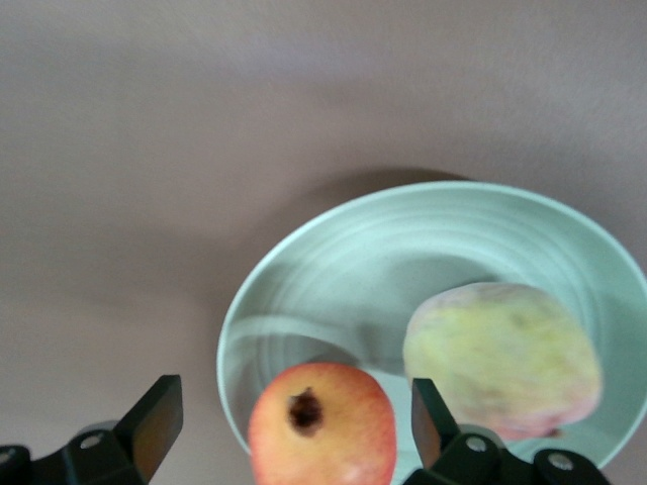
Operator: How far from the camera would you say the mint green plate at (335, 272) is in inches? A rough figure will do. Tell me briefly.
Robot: The mint green plate at (335, 272) sits about 8 inches away.
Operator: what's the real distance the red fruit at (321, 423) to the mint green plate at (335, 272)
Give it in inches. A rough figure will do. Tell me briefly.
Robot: 3 inches or so.
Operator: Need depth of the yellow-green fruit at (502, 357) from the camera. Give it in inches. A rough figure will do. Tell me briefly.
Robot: 6 inches or so.
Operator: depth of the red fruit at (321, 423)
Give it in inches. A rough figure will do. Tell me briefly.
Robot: Depth: 6 inches.
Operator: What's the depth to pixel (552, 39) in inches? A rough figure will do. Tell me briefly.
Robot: It's roughly 6 inches from the lens.
